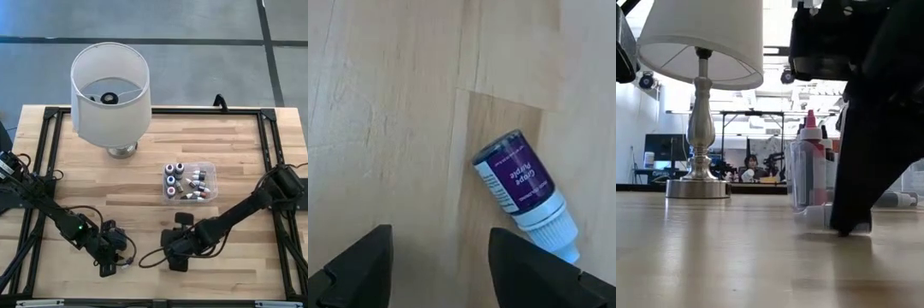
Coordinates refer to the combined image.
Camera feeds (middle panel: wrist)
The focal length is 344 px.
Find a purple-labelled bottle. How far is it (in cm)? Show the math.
Pixel: (526, 193)
Edge pixels: (511, 216), (556, 187)
Size in the image = √((556 - 511)² + (216 - 187)²) = 54 px
Actual size ≈ 1.7 cm
Distance from the camera = focal length · actual size / size in the image = 344 · 1.7 / 54 = 10.8 cm
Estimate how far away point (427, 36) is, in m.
0.124
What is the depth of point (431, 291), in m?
0.112
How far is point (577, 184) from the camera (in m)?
0.133
